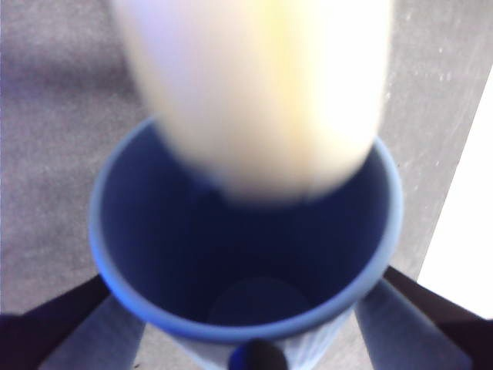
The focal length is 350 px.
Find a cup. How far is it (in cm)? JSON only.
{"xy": [223, 274], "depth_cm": 10.2}
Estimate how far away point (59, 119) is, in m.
0.145
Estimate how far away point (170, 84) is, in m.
0.148
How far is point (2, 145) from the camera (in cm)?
13.4
